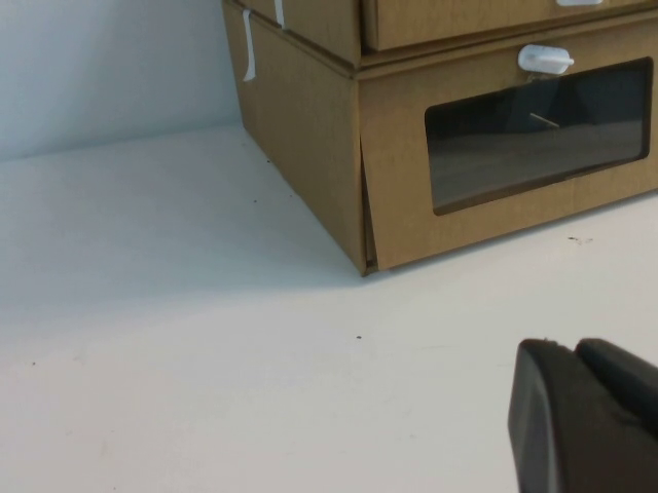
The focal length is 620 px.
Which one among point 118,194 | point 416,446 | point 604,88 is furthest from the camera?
point 118,194

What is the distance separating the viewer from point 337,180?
0.43 meters

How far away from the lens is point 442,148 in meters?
0.41

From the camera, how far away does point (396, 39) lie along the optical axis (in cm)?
34.0

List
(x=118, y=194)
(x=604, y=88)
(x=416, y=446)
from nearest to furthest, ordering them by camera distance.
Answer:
(x=416, y=446), (x=604, y=88), (x=118, y=194)

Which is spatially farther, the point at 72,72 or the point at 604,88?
the point at 72,72

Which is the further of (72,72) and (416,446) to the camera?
(72,72)

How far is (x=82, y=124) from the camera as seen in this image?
701 mm

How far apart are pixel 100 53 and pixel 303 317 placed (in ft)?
1.40

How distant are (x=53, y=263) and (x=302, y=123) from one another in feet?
0.74

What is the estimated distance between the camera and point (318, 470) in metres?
0.30

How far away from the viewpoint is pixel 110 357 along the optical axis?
39.2 cm

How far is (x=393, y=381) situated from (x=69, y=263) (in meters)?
0.29

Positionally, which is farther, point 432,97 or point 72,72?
point 72,72

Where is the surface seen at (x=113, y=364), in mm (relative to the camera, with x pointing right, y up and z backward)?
(-129, -68, -387)

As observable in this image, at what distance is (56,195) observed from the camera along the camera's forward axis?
23.89 inches

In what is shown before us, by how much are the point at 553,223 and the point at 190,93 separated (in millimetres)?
432

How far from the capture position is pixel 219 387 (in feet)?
1.18

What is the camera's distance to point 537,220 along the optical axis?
0.47 metres

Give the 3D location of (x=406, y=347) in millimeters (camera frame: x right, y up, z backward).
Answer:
(51, -56, -376)

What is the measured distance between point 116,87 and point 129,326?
37.0 cm

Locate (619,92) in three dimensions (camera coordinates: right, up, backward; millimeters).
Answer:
(207, 113, -439)

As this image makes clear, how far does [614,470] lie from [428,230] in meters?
0.36
